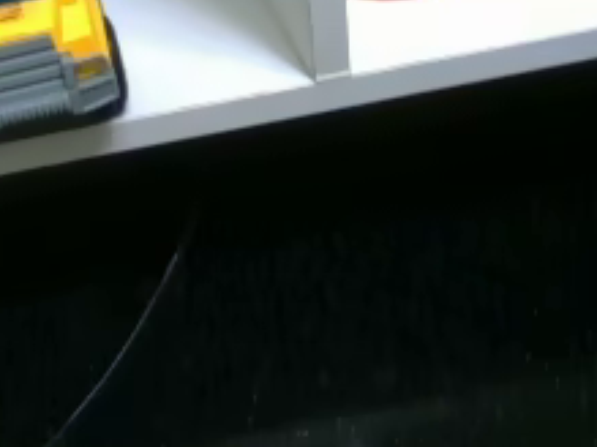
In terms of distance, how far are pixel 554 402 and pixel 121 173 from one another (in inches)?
9.07

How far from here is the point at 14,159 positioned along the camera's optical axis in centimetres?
28.9

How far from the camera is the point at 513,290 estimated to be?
0.354 m

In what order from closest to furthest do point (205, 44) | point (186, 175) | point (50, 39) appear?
point (50, 39) < point (205, 44) < point (186, 175)

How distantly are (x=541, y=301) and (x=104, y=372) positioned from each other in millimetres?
166

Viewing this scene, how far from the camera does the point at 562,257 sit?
14.54 inches

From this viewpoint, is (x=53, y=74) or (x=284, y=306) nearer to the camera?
(x=53, y=74)

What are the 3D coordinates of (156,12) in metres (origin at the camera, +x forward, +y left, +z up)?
(0.366, 0.060, 0.089)

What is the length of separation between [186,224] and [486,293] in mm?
134

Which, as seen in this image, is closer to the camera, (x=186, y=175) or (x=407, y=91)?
(x=407, y=91)

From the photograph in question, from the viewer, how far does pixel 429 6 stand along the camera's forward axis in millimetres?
337

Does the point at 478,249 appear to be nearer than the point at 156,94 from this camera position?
No

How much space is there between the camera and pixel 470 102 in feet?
1.526

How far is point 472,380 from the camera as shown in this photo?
0.318m

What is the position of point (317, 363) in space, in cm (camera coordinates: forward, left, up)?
(32.8, -0.6, -5.1)

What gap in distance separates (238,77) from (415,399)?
0.126m

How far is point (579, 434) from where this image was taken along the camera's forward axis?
298 mm

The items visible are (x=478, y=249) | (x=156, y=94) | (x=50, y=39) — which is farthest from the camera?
(x=478, y=249)

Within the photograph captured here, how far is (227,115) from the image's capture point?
0.303m

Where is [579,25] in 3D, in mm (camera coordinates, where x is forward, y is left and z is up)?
(313, -93, 67)

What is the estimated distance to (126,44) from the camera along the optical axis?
342 millimetres

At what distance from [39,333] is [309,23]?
6.48 inches
